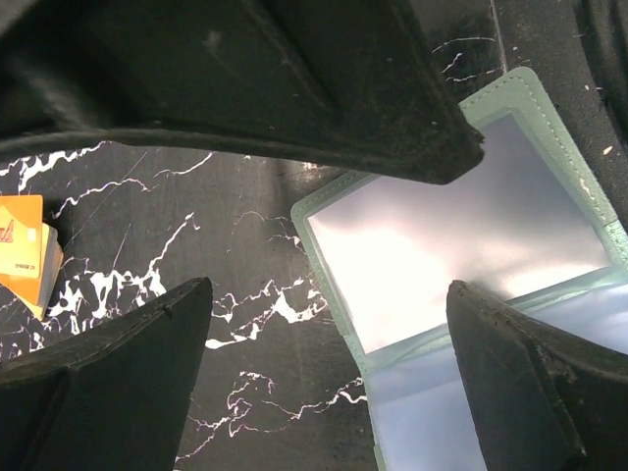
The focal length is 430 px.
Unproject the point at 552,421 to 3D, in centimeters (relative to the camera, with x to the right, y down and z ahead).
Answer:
(4.5, 3.5, 7.6)

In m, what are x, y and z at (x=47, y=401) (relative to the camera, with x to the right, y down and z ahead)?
(-0.041, 0.026, 0.067)

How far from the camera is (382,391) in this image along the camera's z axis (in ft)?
0.543

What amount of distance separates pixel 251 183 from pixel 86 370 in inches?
5.33

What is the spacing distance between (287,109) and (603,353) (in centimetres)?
8.0

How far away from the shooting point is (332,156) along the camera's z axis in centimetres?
9.5

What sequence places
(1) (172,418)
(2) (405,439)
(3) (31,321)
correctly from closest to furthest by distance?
(1) (172,418) < (2) (405,439) < (3) (31,321)

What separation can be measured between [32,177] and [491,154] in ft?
1.005

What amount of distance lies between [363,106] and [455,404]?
11.5cm

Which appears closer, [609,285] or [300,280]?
[609,285]

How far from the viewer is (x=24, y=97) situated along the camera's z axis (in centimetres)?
7.8

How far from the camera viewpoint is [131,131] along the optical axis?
0.275 ft

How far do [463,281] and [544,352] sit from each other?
0.067m

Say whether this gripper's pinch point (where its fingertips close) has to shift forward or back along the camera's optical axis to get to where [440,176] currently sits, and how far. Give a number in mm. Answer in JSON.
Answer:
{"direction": "back", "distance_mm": 49}

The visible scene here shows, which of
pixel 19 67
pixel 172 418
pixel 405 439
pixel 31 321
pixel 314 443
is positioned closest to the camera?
pixel 19 67

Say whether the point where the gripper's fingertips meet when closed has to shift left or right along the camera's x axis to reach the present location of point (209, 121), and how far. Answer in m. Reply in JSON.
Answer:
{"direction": "left", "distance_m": 0.026}

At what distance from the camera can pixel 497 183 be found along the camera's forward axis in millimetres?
145

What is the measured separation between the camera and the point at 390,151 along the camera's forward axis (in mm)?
95

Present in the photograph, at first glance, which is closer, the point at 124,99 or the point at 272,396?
the point at 124,99

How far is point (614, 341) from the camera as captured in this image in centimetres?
12.4

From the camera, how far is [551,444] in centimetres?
7.6

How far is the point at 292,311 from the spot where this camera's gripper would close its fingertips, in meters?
0.044

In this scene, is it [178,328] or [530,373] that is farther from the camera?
[178,328]

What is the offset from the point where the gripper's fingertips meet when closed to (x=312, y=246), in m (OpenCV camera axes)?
(-0.005, -0.014, 0.033)

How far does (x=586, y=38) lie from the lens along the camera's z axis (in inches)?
5.35

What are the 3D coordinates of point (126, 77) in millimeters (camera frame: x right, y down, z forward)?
(-36, -30, 82)
